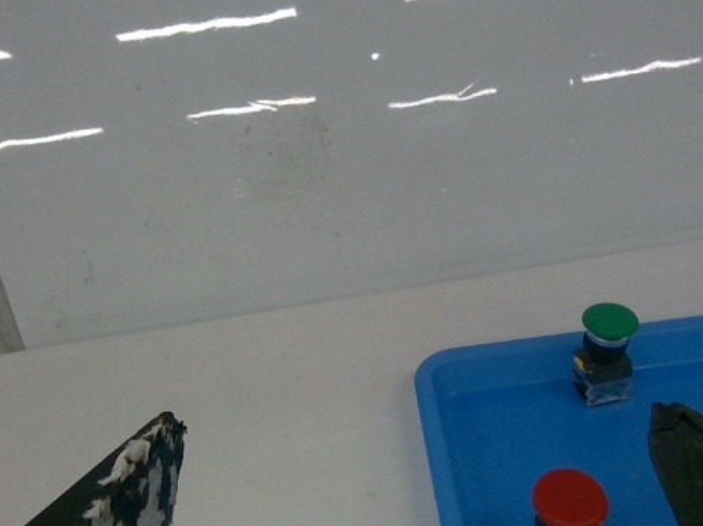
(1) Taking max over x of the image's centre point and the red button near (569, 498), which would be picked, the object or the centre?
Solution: the object
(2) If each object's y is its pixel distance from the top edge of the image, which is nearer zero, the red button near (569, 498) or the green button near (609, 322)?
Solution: the green button
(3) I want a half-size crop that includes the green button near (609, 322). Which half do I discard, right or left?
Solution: left
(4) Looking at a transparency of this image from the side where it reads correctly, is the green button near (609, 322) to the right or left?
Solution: right
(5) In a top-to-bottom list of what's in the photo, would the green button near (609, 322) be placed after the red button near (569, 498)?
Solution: no
